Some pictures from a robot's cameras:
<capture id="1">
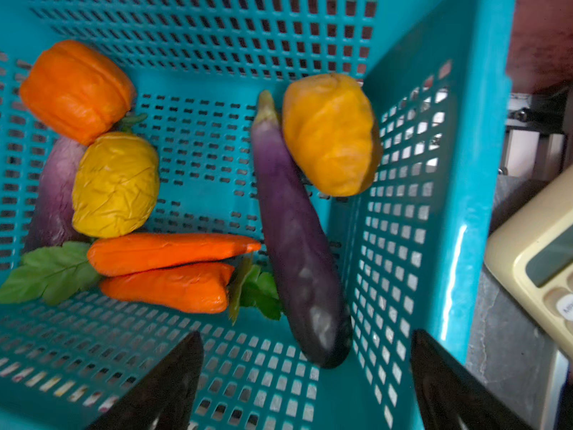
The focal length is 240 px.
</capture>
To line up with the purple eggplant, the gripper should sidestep left.
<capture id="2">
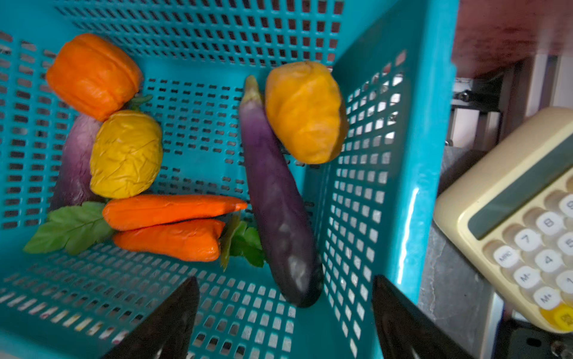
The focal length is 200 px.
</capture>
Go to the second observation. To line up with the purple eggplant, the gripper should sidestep left.
